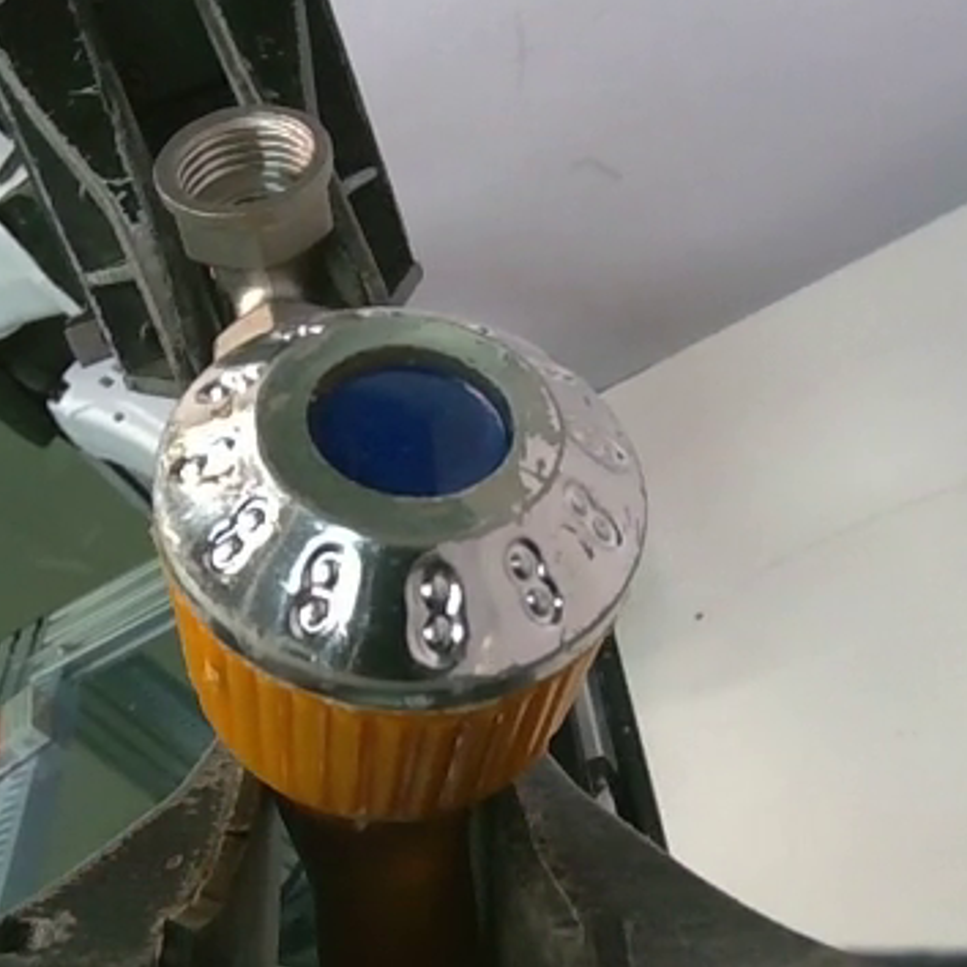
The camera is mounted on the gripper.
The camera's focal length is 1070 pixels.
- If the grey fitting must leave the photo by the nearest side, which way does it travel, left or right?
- left
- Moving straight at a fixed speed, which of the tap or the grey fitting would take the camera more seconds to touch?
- the grey fitting
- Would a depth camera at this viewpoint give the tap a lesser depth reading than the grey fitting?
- yes
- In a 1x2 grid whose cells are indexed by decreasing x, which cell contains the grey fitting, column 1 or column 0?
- column 1
